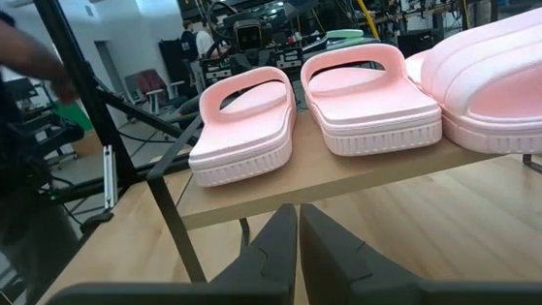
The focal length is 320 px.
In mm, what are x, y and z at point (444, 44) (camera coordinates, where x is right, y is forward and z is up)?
(126, 229, 79)

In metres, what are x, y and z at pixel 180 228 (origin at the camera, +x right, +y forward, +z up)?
(-0.063, 0.220, -0.053)

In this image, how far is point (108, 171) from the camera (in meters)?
0.718

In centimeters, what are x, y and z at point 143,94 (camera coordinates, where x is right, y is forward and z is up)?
(-197.6, 488.8, 89.5)

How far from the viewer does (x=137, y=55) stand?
4.719 metres

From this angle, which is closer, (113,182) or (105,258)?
(105,258)

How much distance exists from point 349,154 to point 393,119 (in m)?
0.035

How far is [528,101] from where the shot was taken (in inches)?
6.68

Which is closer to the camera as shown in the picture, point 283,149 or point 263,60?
point 283,149

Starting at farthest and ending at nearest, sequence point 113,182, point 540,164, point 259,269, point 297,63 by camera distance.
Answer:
point 113,182 > point 297,63 > point 540,164 > point 259,269

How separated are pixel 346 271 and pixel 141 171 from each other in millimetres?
815

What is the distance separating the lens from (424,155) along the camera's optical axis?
0.662 feet

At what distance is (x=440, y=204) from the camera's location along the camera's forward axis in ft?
1.262

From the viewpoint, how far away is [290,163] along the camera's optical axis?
0.252 m

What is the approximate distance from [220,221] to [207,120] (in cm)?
13.5

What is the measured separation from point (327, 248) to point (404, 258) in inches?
11.54

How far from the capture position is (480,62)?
0.630ft

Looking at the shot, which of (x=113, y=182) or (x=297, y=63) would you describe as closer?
(x=297, y=63)

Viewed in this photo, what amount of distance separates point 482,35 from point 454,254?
20.7 centimetres

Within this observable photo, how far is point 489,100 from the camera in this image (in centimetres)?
17.7

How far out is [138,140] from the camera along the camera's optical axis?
804 mm

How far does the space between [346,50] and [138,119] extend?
22.71 inches

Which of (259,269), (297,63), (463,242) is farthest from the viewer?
(297,63)
